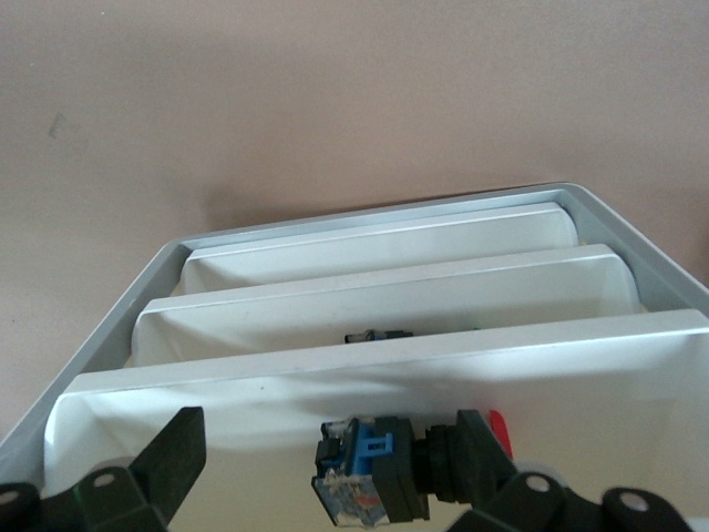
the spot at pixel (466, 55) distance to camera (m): 0.246
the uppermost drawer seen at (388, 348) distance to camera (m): 0.168
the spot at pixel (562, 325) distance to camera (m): 0.164
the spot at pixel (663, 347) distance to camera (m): 0.155
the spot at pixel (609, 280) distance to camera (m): 0.207
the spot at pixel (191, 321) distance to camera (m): 0.241
